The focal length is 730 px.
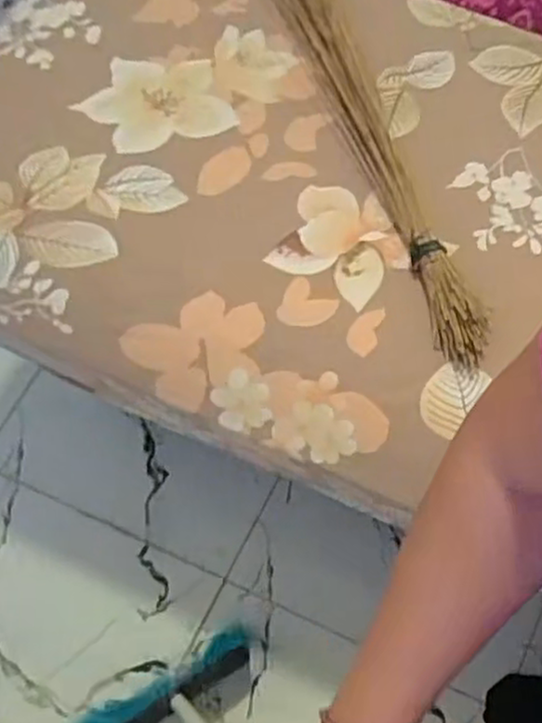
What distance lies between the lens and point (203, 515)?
126.8cm

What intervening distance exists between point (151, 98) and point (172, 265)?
0.718 ft

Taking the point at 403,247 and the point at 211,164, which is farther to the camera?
the point at 211,164

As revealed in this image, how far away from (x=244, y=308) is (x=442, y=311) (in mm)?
191

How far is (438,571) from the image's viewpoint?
37.3 cm

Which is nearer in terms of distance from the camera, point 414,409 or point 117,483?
point 414,409

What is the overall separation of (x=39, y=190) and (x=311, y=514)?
649 mm

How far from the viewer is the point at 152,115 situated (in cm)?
84.9

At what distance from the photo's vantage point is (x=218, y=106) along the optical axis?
2.776 ft

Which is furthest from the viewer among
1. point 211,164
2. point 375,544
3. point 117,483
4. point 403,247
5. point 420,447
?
point 117,483

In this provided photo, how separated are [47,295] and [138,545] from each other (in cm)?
61.9

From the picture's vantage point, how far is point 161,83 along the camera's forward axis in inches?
33.95

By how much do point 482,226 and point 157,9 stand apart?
0.465m

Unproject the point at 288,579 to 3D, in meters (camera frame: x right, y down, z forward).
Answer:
(0.038, 0.360, 1.192)

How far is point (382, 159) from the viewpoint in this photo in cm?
76.3

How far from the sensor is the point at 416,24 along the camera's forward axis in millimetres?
856

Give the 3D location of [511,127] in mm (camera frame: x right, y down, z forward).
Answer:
(272, -260, 789)

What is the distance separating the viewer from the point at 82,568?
1.273 metres

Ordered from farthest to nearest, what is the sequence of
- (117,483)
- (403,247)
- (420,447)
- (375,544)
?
(117,483) → (375,544) → (403,247) → (420,447)

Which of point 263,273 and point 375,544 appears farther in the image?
point 375,544

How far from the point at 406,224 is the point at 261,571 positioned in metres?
0.686

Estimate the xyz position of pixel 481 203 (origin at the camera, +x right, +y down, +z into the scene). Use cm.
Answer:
(22.5, -16.5, 74.7)

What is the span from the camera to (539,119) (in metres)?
0.788
